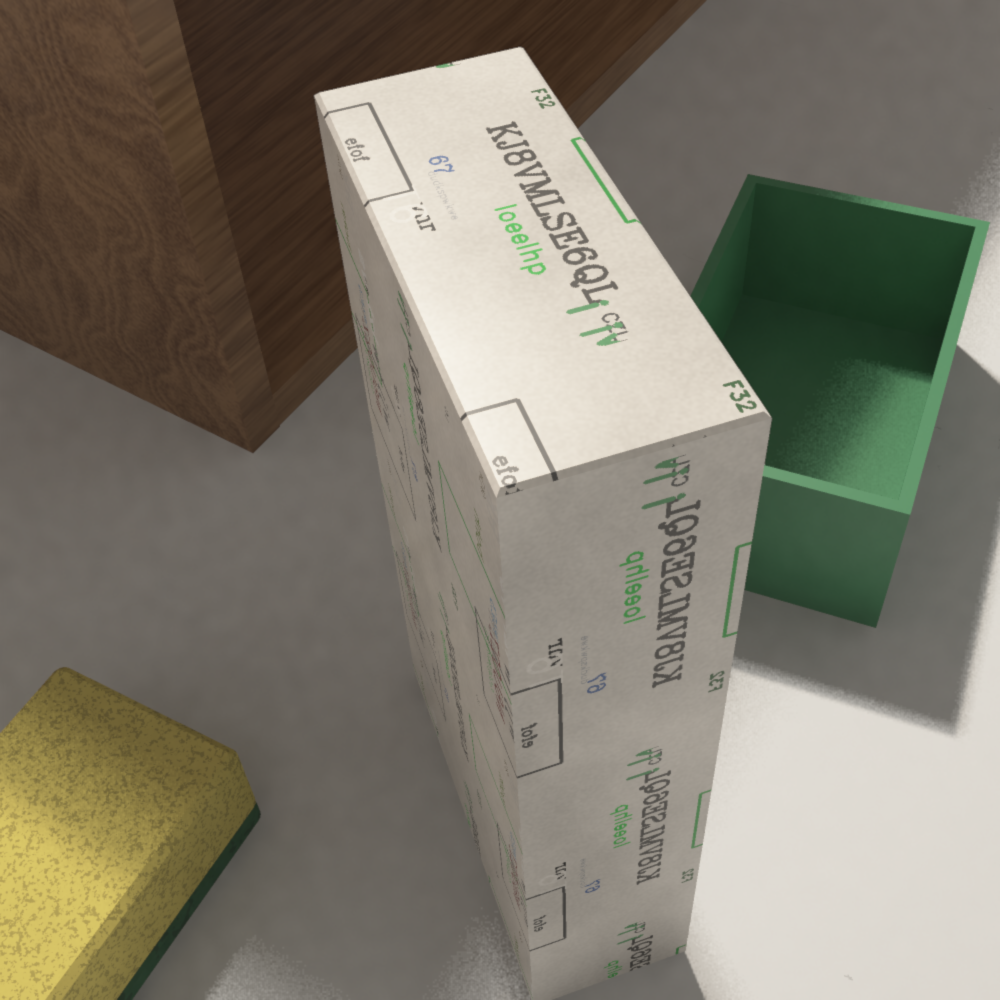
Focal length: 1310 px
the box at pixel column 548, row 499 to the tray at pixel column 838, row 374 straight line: 276 millimeters
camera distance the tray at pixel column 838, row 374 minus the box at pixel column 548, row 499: 253 millimeters
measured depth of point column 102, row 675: 360 millimeters
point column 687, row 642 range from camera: 202 millimeters
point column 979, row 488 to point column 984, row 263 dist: 105 millimeters
